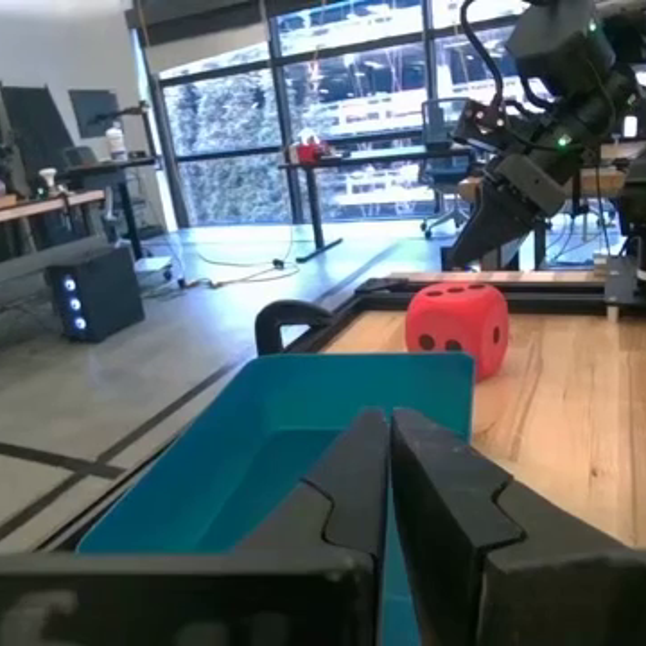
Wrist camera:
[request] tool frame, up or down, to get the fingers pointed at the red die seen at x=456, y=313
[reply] down
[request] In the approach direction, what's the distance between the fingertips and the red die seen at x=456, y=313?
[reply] 41.4 centimeters
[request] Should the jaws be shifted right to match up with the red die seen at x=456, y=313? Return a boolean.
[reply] true
